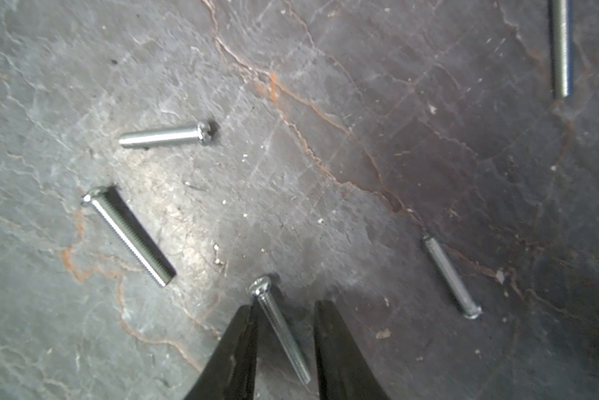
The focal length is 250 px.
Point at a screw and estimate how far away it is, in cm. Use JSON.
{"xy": [260, 288], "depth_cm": 10.4}
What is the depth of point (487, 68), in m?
0.106
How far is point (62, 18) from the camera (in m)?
0.097
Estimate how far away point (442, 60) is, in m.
0.105
